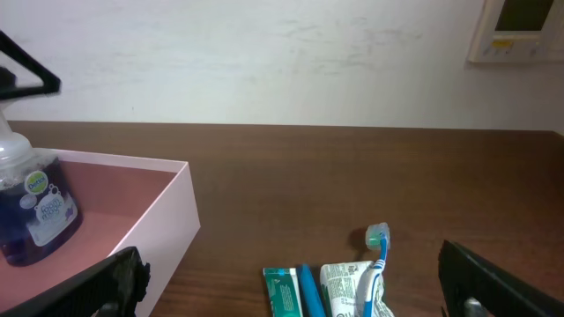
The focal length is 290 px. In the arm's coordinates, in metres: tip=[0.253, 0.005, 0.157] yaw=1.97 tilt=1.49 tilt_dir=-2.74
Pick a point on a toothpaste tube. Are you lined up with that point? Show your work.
Toothpaste tube: pixel (280, 277)
Where the gripper would land if lowered straight down: below the picture
Offset right in the picture: about 0.002 m
Offset up in the picture: about 0.118 m
Picture right, in the arm's axes = (cos(yaw), sin(yaw)) = (cos(1.97), sin(1.97)) = (-0.389, 0.921)
Picture up, in the arm's axes = (-sin(yaw), cos(yaw)) = (-0.921, -0.389)
Move = offset right * picture right + offset up * picture up = 0.002 * (-0.389, 0.921) + 0.118 * (-0.921, -0.389) = (-0.109, -0.044) m
Goal = tip + move = (0.253, 0.005) + (-0.109, -0.044) = (0.144, -0.039) m
Length of the move = sqrt((-0.109)^2 + (-0.044)^2) = 0.118 m
Lined up (within 0.02 m)? 0.118 >= 0.02, so no
